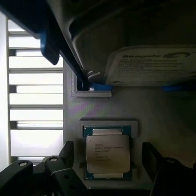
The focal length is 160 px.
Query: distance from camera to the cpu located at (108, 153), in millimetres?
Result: approximately 154 mm
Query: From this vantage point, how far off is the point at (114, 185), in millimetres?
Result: approximately 161 mm
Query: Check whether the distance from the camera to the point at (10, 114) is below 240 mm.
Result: yep
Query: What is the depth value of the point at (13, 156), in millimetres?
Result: approximately 177 mm
